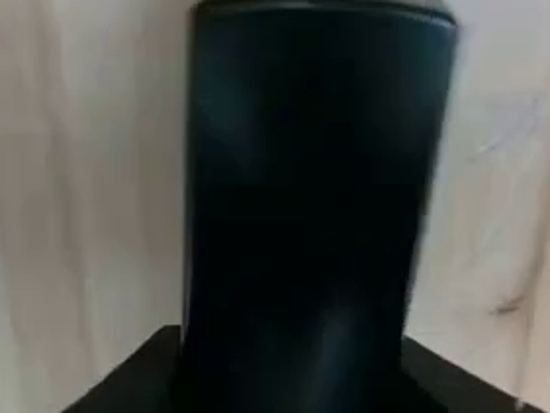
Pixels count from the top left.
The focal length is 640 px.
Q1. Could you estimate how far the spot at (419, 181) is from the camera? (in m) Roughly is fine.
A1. Roughly 0.08 m from the viewpoint.

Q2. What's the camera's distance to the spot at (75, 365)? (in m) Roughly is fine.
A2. The camera is 0.13 m from the spot at (75, 365).

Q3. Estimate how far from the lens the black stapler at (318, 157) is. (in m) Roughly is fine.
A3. Around 0.07 m.

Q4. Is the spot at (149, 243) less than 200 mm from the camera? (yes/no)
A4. Yes

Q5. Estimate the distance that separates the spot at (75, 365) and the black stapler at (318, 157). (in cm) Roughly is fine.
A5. I get 8 cm.

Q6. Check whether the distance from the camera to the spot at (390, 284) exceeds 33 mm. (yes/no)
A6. Yes

